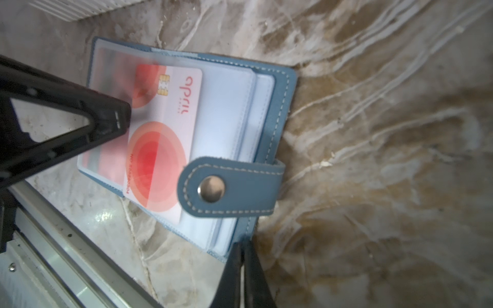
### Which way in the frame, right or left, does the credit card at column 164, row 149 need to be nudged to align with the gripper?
right

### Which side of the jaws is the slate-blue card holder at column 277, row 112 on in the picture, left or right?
right

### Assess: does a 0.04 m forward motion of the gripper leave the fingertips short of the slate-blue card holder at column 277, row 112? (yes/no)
No

